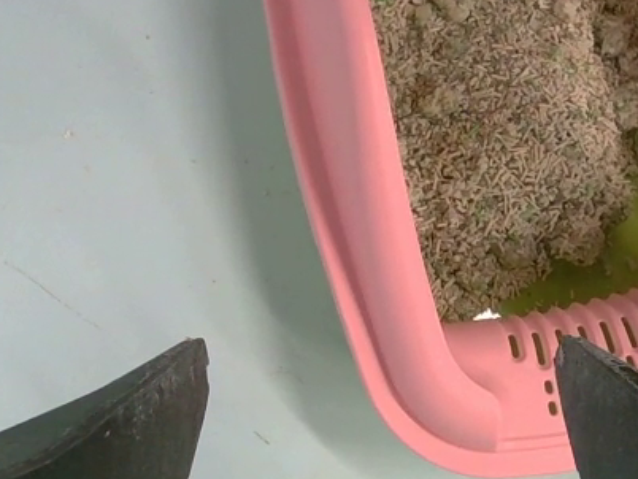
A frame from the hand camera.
Input: For this image, determine the depth of the spot at pixel <138, 413>. (in cm)
Output: ~11.2 centimeters.
Input: For this image, determine the depth of the spot at pixel <492, 49>. (in cm)
Output: ~37.3 centimeters.
Input: For this image, determine the depth of the spot at pixel <594, 375>. (in cm)
Output: ~11.7 centimeters.
Input: For this image, determine the depth of the spot at pixel <416, 84>. (in cm)
Output: ~37.5 centimeters.
